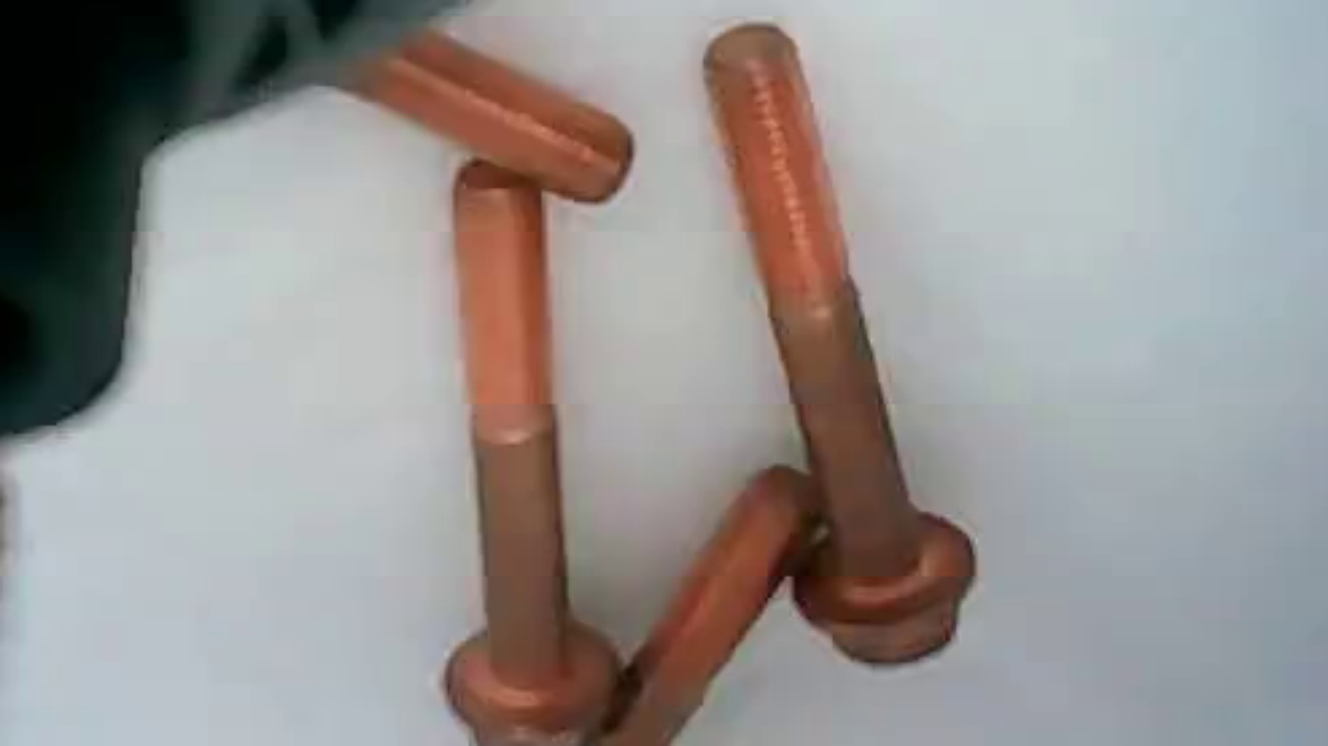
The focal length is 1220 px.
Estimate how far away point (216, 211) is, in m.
0.144
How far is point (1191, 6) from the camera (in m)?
0.141
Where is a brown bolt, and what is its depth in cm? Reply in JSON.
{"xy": [884, 585], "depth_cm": 14.3}
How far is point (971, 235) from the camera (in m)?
0.147
